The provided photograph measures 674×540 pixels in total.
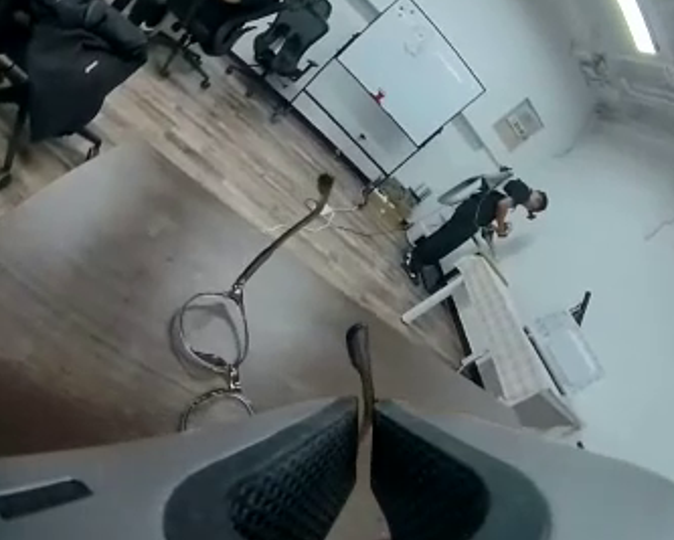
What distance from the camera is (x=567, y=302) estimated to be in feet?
7.348

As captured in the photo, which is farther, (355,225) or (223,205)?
(355,225)

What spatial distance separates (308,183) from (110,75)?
179.0 cm

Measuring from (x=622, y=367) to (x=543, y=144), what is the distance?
9.147 feet

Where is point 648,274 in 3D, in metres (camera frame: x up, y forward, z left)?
(-0.067, 1.748, -2.491)

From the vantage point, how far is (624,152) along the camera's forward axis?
2383mm

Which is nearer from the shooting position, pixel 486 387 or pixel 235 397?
pixel 235 397

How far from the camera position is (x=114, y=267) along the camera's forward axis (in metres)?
0.186

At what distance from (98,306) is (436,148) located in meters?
3.746

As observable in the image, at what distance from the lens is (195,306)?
22.0 centimetres

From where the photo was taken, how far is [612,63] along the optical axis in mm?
2000

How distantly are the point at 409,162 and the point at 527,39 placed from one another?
1.978 meters

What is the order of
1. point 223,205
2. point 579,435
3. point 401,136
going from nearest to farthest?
point 223,205, point 579,435, point 401,136

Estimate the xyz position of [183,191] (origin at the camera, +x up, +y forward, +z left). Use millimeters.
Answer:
(74, 274, 148)

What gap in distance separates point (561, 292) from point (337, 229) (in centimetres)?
209.0

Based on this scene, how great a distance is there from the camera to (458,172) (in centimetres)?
348.7

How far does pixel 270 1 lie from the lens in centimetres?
155.5

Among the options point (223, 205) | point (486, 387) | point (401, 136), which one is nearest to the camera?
point (223, 205)

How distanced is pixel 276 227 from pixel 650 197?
3.307m

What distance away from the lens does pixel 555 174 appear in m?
3.057

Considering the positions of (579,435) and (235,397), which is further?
(579,435)

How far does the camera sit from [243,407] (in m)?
0.200

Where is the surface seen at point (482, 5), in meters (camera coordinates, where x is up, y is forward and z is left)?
(2.730, 2.281, -1.443)
